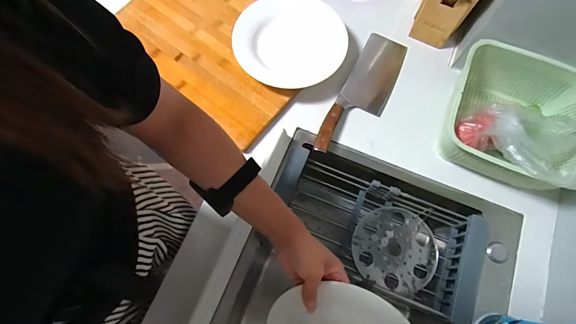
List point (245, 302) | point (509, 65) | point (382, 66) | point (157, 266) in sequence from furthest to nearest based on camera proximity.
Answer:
point (245, 302), point (382, 66), point (509, 65), point (157, 266)

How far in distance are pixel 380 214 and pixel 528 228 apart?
0.269 metres

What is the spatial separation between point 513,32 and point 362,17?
316 millimetres

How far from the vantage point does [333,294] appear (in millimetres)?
427

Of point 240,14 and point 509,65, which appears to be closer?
point 509,65

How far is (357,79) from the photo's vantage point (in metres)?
0.704

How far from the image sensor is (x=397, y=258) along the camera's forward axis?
64.5cm

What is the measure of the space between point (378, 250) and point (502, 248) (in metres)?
0.211

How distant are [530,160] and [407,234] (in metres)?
0.247

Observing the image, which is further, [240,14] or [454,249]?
[240,14]

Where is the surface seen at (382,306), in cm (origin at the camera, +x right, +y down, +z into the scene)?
(11.5, 17.7, 40.9)

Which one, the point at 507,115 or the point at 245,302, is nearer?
the point at 507,115

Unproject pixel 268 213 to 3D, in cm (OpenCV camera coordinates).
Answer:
(-2.4, 6.5, 41.8)

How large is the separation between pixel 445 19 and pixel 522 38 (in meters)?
0.141

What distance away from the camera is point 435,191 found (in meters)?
0.617

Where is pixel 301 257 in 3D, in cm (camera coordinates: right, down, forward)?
(1.7, 11.9, 41.4)

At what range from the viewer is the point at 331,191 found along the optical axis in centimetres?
69.2

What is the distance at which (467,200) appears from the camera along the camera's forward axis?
0.610 m

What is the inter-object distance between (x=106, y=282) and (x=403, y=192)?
502 mm

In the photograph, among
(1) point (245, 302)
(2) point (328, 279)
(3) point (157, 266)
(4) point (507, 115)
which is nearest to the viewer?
(2) point (328, 279)

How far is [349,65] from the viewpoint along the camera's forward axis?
734mm

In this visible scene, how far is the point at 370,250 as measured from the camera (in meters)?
0.651

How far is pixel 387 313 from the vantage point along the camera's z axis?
40.5cm
